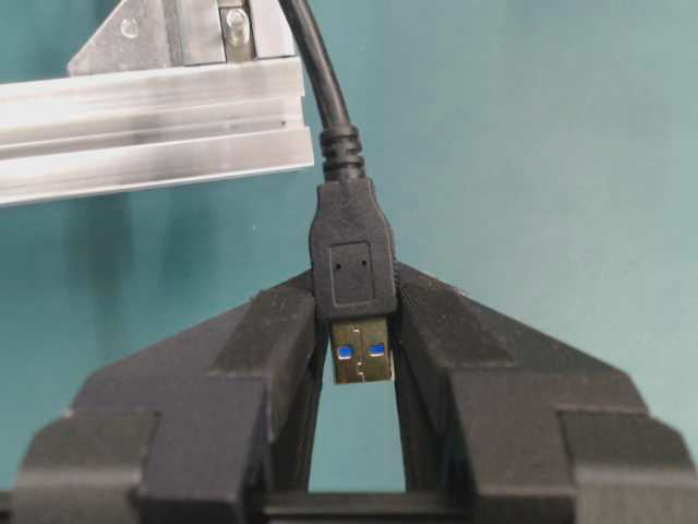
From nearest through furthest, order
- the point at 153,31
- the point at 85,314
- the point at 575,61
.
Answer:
the point at 153,31, the point at 85,314, the point at 575,61

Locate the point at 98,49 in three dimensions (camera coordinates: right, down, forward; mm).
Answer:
(-58, -51, 169)

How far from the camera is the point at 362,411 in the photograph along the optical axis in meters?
0.226

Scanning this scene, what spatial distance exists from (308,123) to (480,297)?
0.262ft

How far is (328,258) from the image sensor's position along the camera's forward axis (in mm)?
123

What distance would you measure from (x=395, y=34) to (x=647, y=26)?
8.8cm

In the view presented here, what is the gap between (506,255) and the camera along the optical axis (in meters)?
0.230

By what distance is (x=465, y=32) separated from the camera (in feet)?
0.722

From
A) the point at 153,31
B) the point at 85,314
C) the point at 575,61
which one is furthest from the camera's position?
the point at 575,61

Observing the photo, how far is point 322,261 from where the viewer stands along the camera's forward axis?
0.123 m

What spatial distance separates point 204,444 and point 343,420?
0.159m

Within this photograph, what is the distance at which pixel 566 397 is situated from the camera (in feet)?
0.255

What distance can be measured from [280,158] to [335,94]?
50 millimetres

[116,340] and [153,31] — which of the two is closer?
[153,31]

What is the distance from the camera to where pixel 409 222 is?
0.223 meters

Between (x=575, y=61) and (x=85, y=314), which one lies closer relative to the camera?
(x=85, y=314)

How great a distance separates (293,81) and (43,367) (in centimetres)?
11.3

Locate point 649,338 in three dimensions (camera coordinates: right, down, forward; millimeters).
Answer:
(110, 29, 244)

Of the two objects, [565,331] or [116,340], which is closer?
[116,340]

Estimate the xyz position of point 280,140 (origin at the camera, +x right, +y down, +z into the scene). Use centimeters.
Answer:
(-1.4, -3.0, 17.7)

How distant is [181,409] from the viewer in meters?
0.076

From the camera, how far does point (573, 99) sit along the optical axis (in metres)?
0.229

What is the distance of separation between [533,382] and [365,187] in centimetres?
5.5
